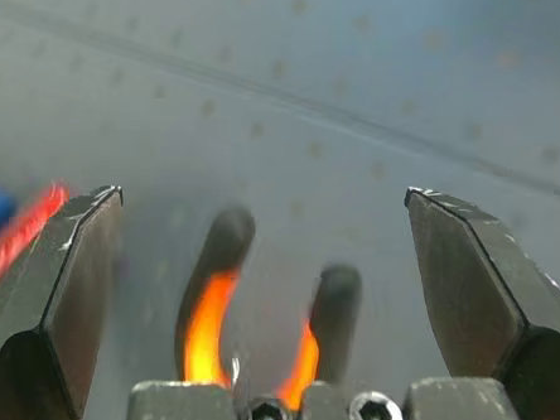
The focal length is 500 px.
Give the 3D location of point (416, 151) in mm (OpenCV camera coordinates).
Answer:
(49, -21, 186)

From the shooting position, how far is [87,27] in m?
0.223

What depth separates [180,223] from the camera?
0.718 feet

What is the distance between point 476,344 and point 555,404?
0.053 feet

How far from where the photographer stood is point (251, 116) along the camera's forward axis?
204 mm

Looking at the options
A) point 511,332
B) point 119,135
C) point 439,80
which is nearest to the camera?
point 511,332

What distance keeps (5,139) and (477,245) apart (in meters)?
0.239

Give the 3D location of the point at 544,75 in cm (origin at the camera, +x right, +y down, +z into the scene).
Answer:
(8.7, -4.5, 17.2)

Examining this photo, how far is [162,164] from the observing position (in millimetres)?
219

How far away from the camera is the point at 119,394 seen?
0.239 metres

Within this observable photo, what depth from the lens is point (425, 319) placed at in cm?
19.1

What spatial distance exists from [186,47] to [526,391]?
0.177m

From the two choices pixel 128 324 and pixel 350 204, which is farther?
pixel 128 324

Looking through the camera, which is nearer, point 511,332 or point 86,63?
point 511,332

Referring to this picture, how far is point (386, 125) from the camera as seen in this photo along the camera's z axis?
0.613ft

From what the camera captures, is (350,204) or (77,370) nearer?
(77,370)

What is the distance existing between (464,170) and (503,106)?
25 millimetres

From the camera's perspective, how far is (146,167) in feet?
0.726

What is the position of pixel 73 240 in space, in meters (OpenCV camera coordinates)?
(-0.038, 0.006, 0.090)

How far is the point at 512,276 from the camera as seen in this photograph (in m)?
0.090

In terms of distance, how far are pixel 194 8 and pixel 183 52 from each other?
0.019m

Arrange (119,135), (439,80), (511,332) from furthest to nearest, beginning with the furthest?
(119,135) > (439,80) > (511,332)

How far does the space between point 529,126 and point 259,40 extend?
0.337ft
